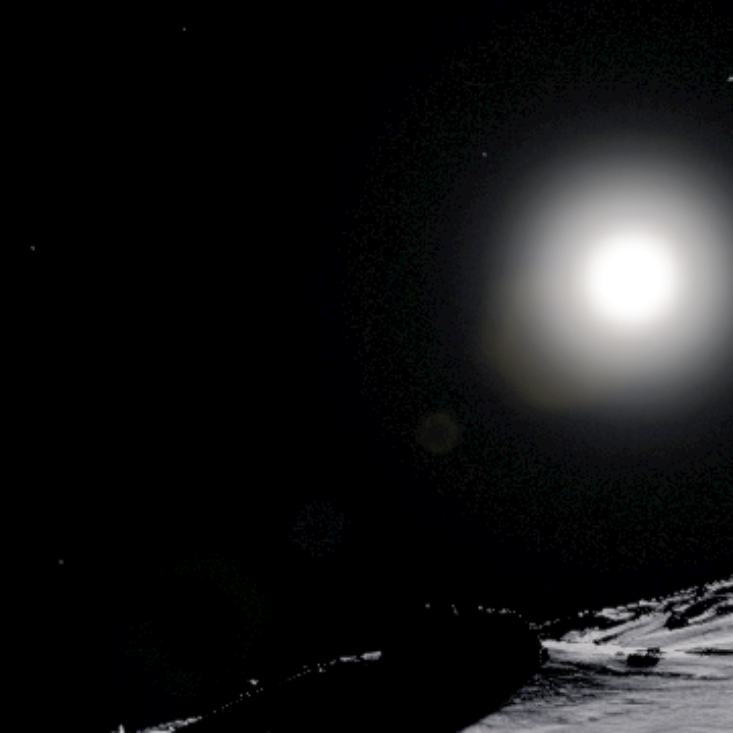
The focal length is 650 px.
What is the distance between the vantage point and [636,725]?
13326 millimetres

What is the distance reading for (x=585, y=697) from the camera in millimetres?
18228

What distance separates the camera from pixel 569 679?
69.2 ft

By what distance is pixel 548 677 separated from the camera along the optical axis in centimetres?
2165

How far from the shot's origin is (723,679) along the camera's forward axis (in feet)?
60.6

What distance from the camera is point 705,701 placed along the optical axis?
592 inches

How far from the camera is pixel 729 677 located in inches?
739

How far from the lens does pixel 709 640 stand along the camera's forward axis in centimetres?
4758
